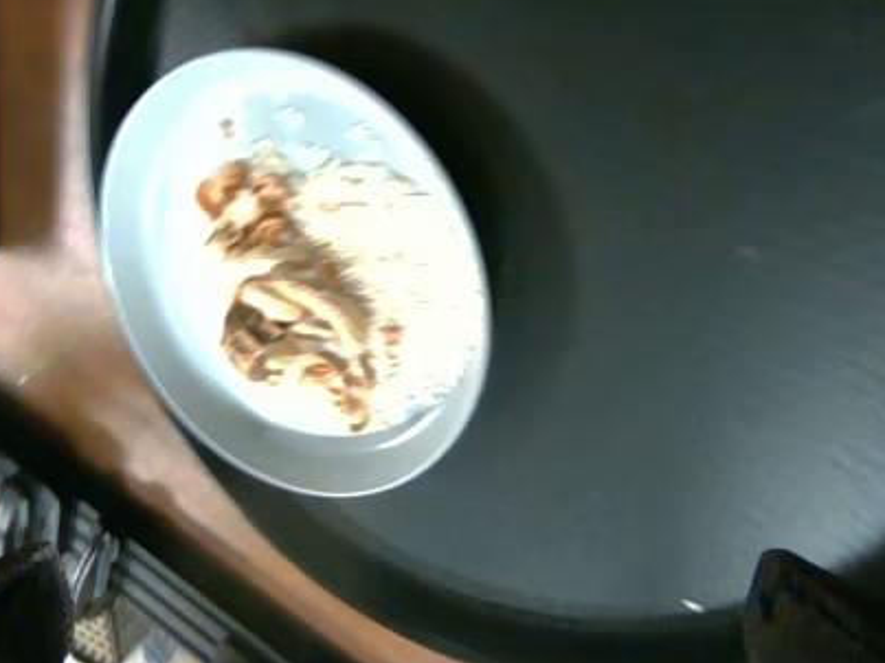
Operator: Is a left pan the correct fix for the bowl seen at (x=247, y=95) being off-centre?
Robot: Yes
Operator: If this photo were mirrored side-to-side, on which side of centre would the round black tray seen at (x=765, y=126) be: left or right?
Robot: Left
